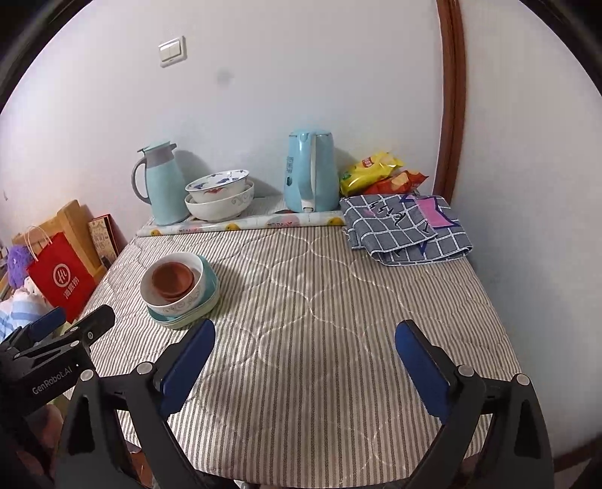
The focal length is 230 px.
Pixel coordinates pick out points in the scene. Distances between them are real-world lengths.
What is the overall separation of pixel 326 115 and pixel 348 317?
1.734 ft

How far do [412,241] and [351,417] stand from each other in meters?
0.346

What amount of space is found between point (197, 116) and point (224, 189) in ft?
0.915

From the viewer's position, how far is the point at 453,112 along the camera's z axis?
1.585 ft

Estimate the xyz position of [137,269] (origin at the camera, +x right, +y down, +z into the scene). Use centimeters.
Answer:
(-41.9, 3.3, 46.6)

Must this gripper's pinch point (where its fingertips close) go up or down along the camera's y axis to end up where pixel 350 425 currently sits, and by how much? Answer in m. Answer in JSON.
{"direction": "down", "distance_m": 0.170}

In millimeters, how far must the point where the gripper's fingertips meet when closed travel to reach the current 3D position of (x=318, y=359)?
201

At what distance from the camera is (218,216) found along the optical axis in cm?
53.9

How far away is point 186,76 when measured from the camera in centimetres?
44.6

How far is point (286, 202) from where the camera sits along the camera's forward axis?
1.964 ft

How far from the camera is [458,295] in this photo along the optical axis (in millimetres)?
361

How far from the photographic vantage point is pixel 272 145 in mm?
610

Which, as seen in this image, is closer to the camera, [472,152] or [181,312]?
[181,312]

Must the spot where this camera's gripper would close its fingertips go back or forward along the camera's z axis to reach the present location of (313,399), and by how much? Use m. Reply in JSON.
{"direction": "forward", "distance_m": 0.126}

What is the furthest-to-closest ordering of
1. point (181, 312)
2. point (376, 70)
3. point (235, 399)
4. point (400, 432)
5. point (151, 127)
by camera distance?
point (151, 127)
point (376, 70)
point (181, 312)
point (235, 399)
point (400, 432)

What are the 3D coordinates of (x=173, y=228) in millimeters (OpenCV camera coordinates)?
(-359, -76, 554)

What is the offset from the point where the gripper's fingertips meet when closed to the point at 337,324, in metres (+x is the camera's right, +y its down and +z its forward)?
(0.048, 0.067, 0.213)

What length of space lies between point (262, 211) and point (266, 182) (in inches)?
4.69

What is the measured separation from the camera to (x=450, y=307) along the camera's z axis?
0.343 meters

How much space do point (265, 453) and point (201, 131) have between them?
75.6 centimetres

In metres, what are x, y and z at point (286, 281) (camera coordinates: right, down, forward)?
(-0.034, 0.046, 0.417)

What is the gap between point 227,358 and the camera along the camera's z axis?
302mm

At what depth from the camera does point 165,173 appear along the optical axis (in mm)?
531

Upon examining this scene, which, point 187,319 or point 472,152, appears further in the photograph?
point 472,152

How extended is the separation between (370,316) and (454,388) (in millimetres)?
297

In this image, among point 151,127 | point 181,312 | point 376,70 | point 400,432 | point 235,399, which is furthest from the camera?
point 151,127
